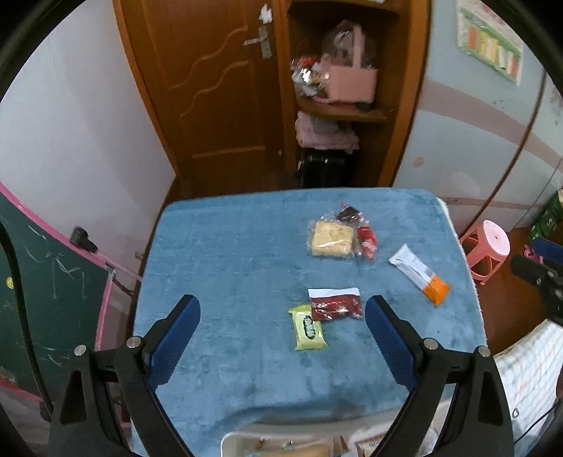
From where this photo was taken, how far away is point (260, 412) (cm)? The camera is 23.4cm from point (260, 412).
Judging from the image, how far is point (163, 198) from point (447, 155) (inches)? They're about 65.4in apart.
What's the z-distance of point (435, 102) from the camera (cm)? Around 45.0cm.
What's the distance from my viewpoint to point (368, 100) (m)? Looks like 0.627m.
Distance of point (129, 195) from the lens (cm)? 99.6cm from the camera.
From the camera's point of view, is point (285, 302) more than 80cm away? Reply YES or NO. NO.
